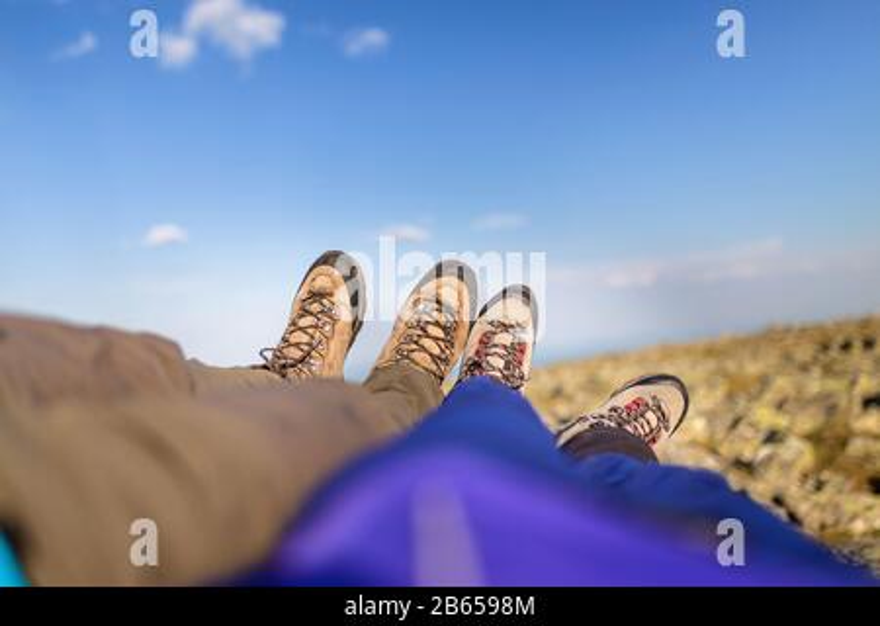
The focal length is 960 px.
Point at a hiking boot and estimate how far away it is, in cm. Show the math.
Pixel: (638, 409)
Edge pixels: (558, 433), (687, 396)
Apparent span = √((687 - 558)² + (433 - 396)²) = 134 px
Physical span ≈ 19.0 cm
Depth = focal length · physical span / apparent span = 960 · 19.0 / 134 = 136.1 cm
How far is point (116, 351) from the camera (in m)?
0.840
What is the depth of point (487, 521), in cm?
69.3
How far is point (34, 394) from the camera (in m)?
0.774
